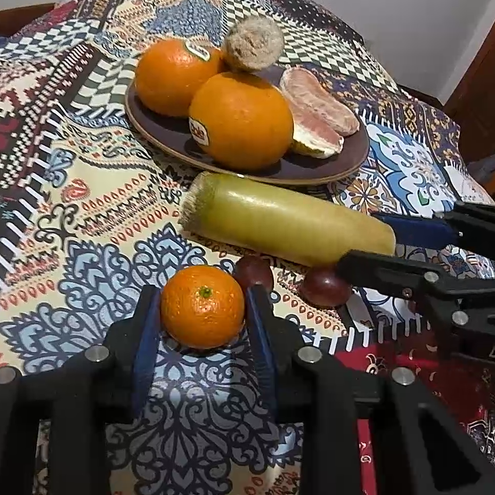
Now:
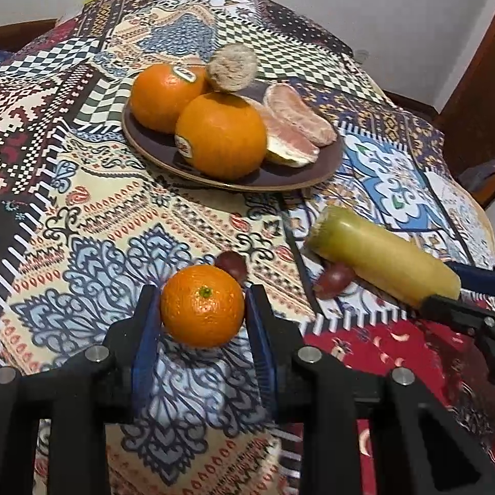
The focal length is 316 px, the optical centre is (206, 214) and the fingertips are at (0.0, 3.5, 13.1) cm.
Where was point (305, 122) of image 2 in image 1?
[328, 109]
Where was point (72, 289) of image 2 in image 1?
[68, 302]
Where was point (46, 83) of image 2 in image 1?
[42, 64]
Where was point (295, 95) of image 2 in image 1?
[314, 79]
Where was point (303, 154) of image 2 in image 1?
[328, 144]
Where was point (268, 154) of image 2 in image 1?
[292, 143]
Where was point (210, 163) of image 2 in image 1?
[228, 152]
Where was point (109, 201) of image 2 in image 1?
[111, 197]
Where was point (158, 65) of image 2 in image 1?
[166, 43]
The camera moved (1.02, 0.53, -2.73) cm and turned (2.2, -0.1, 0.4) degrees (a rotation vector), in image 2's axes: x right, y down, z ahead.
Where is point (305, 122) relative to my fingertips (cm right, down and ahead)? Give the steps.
Match in image 1: (328, 109)
Lens distortion: too large to triangulate
Depth by eye ≈ 25.9 cm
Right of the camera ≈ 8.7 cm
Down from the camera ≈ -8.1 cm
Offset = (right, down, depth) - fingertips = (8.7, -8.1, 25.9) - (0.0, 3.5, 13.1) = (8.7, -11.6, 12.8) cm
Between the fingers? no
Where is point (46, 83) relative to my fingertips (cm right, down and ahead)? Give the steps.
Match in image 1: (42, 64)
Lens distortion: too large to triangulate
Depth by eye ≈ 24.6 cm
Right of the camera ≈ -14.6 cm
Down from the camera ≈ -12.0 cm
Offset = (right, down, depth) - fingertips = (-14.6, -12.0, 24.6) - (0.0, 3.5, 13.1) = (-14.6, -15.5, 11.5) cm
Between the fingers? no
